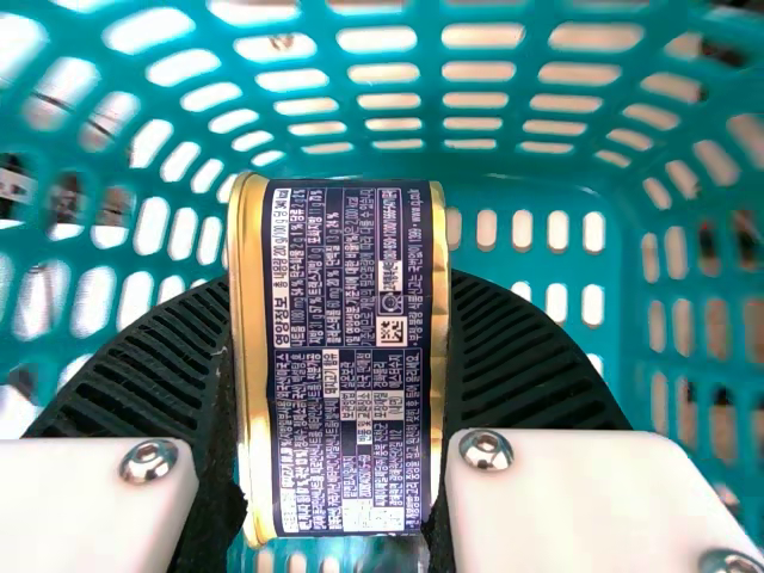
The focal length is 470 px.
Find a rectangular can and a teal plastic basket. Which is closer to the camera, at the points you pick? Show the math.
Rectangular can: pixel (338, 263), depth ≈ 10.4 cm
Teal plastic basket: pixel (587, 131), depth ≈ 19.1 cm
Depths: 10.4 < 19.1
Closer to the camera: rectangular can
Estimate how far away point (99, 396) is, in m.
0.085
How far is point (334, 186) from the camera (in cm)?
10.6
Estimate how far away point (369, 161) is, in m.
0.233
